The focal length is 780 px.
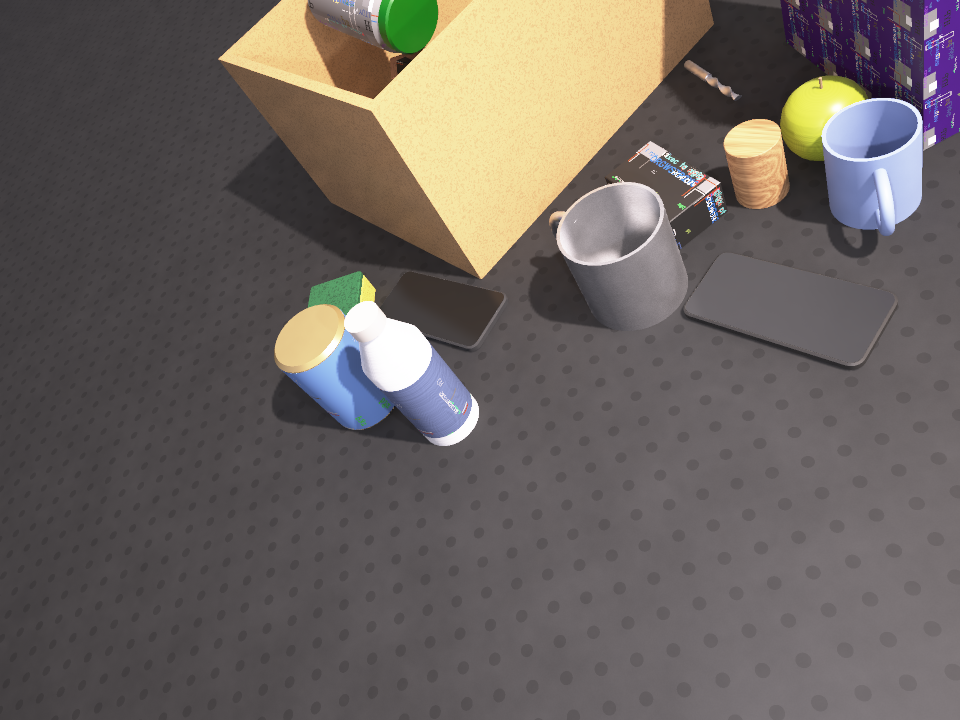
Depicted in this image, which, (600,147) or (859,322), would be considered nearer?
(859,322)

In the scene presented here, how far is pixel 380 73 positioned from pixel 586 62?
298mm

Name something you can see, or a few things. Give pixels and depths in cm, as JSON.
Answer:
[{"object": "phone", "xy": [445, 309], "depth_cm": 78.0}, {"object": "mug", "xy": [612, 235], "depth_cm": 70.4}]

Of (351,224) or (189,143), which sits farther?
(189,143)

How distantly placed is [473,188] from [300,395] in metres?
0.279

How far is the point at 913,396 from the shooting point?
54.4 cm

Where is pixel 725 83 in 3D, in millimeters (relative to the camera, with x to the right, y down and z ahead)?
(255, -287, 808)

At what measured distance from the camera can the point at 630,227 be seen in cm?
69.7

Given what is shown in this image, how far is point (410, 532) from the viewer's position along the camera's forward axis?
0.657m

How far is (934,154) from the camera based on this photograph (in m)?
0.650

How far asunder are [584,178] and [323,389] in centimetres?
35.3

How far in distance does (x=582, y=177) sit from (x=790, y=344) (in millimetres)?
314

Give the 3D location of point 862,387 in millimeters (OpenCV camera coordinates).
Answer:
(277, 20, 563)

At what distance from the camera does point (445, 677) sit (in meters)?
0.572

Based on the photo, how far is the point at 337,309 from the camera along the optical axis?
2.268ft

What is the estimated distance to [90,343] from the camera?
104.5 cm

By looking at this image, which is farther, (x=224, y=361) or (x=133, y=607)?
(x=224, y=361)

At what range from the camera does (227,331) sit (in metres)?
0.929
